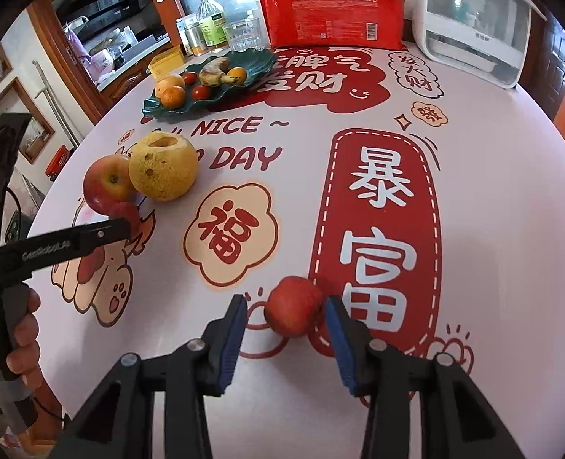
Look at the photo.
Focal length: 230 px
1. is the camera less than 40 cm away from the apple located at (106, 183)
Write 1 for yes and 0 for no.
1
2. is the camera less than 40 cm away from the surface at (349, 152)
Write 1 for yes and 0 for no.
1
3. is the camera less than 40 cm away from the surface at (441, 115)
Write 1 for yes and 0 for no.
1
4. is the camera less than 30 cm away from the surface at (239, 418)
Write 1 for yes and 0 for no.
1
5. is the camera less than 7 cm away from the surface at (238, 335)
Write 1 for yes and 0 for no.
0
